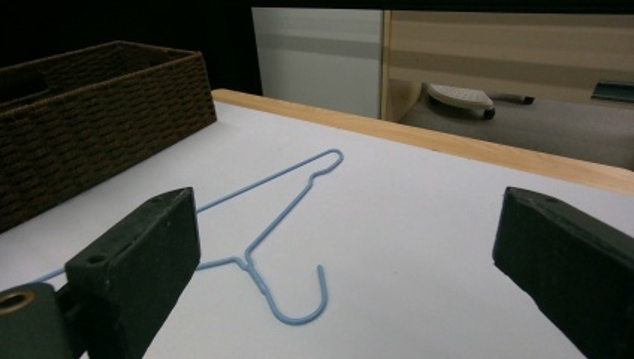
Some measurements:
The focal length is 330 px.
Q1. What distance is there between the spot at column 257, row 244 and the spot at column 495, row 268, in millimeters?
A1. Close to 221 millimeters.

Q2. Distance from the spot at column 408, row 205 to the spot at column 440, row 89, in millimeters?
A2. Roughly 1626 millimeters in a straight line.

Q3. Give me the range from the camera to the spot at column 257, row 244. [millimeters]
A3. It's roughly 329 millimeters from the lens.

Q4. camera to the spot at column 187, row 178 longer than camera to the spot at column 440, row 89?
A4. No.

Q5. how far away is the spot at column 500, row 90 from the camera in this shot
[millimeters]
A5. The spot at column 500, row 90 sits about 1264 millimeters away.

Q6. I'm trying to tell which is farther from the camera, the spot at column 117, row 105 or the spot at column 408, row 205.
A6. The spot at column 117, row 105, by depth.

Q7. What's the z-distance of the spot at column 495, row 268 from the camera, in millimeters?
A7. Roughly 283 millimeters from the viewpoint.

